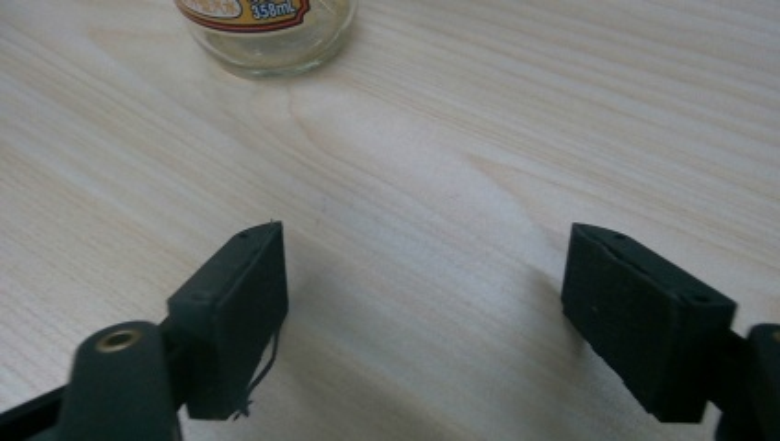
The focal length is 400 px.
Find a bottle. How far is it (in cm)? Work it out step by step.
Position in the image: (269, 37)
Edge pixels: (195, 39), (344, 39)
Size in the image = 344 - 195 = 149 px
True size ≈ 5.0 cm
Depth = focal length × true size / size in the image = 400 × 5.0 / 149 = 13.4 cm
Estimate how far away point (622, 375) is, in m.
0.072
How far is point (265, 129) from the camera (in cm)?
13.3
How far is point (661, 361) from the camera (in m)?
0.063
